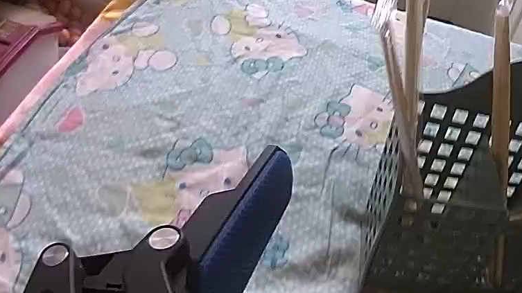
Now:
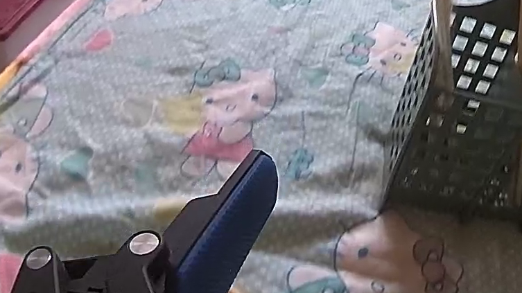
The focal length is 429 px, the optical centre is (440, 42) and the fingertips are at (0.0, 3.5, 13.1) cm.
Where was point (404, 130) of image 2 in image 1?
[381, 210]
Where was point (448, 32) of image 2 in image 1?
[415, 124]
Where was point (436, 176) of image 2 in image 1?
[411, 265]
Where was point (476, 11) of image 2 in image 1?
[446, 98]
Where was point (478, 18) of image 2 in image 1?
[449, 105]
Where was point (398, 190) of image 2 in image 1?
[374, 278]
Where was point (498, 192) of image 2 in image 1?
[480, 269]
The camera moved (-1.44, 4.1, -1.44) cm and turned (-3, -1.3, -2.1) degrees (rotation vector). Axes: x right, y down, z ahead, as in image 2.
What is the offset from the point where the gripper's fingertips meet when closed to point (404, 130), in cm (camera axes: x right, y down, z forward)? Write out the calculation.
In image 1: (381, 210)
Lens distortion: too large to triangulate
Estimated depth ≈ 25.5 cm
Right of the camera = (x − centre x) × depth / focal length = (404 − 440) × 25.5 / 429 = -2.1 cm
Down from the camera = (y − centre y) × depth / focal length = (130 − 42) × 25.5 / 429 = 5.2 cm
From the fingertips = (right, down, depth) − fingertips = (-2.1, 5.2, 25.5) − (0.0, 3.5, 13.1) = (-2.1, 1.7, 12.4) cm
Would closing now pinch that exact spot? no
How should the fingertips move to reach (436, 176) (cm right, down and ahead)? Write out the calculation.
In image 1: (411, 265)
Lens distortion: too large to triangulate
Estimated depth ≈ 25.9 cm
Right of the camera ≈ -0.2 cm
Down from the camera ≈ 8.3 cm
From the fingertips = (right, down, depth) − fingertips = (-0.2, 8.3, 25.9) − (0.0, 3.5, 13.1) = (-0.2, 4.8, 12.8) cm
Would closing now pinch that exact spot? no
